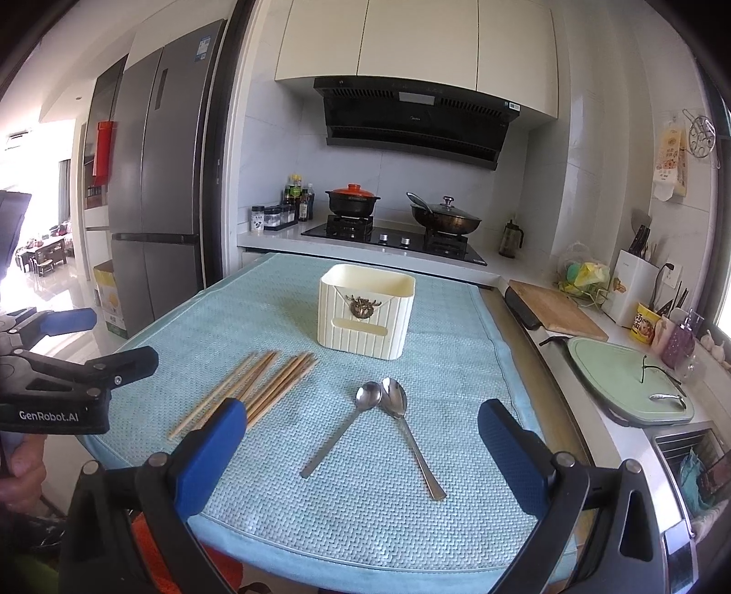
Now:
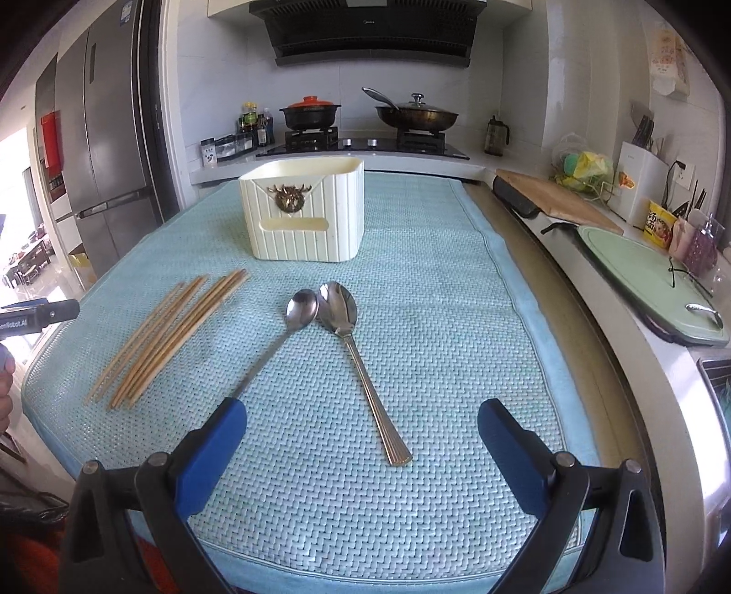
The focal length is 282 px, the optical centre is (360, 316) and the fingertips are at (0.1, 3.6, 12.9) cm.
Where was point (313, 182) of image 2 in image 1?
[383, 300]
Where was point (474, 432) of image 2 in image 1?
[482, 483]
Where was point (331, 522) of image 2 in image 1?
[399, 532]
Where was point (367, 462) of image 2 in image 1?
[418, 497]
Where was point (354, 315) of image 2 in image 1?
[405, 404]
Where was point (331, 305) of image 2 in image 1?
[391, 397]
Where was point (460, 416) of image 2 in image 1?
[474, 473]
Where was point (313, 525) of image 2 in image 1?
[388, 534]
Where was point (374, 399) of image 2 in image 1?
[421, 460]
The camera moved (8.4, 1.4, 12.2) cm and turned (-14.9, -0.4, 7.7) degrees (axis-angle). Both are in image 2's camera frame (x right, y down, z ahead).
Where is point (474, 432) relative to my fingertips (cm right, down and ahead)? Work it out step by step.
In image 1: (482, 483)
Lens distortion: too large to triangulate
Depth by eye ~ 19.5 cm
Right of the camera ~ 8.9 cm
Down from the camera ~ 9.2 cm
From the fingertips = (right, down, depth) - fingertips = (8.9, 9.2, 19.5) - (0.1, 3.6, 12.9) = (8.8, 5.6, 6.6) cm
Is that point where the fingertips would close? no
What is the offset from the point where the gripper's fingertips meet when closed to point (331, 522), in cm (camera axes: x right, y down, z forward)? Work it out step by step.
In image 1: (399, 532)
Lens distortion: too large to triangulate
Depth by eye ~ 14.6 cm
Right of the camera ~ -1.9 cm
Down from the camera ~ 13.4 cm
From the fingertips = (right, down, depth) - fingertips = (-1.9, 13.4, 14.6) - (0.1, 3.6, 12.9) = (-2.0, 9.8, 1.7) cm
Is that point where the fingertips would close? no
